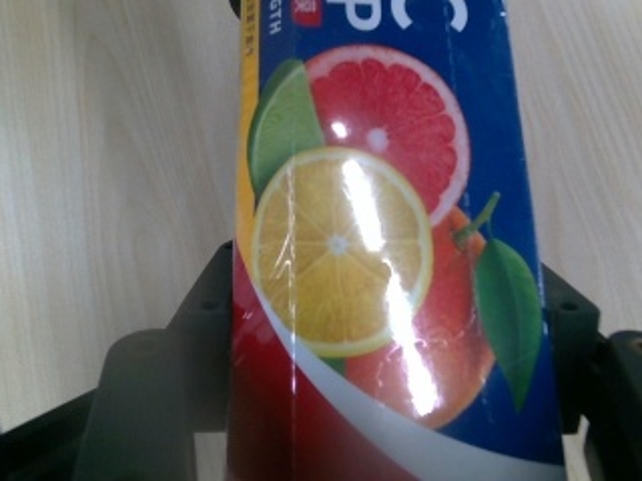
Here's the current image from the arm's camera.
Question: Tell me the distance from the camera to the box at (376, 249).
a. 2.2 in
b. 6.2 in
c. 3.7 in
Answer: a.

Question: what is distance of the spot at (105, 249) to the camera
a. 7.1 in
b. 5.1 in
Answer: a.

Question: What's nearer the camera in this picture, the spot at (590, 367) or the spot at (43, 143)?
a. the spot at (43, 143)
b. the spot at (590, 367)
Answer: b.

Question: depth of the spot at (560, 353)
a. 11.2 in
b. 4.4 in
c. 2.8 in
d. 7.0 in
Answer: c.

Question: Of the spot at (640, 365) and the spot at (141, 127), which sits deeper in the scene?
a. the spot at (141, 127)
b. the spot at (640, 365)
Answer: a.

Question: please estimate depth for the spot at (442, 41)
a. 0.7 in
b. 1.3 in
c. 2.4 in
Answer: c.

